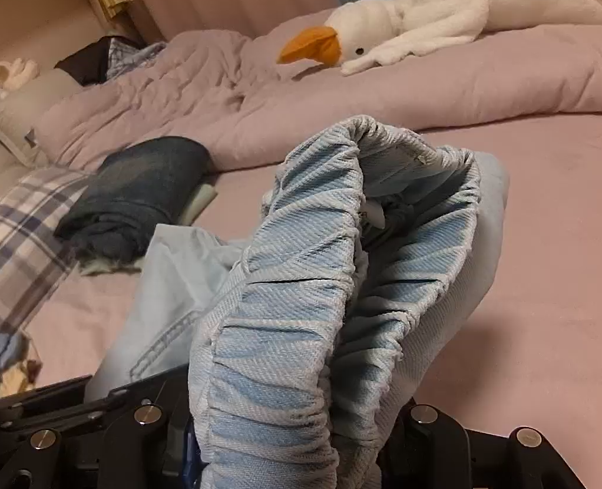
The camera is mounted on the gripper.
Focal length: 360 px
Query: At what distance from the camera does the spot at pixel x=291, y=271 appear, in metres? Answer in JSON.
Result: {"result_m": 0.073}
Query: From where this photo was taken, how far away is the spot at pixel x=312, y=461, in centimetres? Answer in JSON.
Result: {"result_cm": 5.9}
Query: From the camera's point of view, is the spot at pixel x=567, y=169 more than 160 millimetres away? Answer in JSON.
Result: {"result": true}
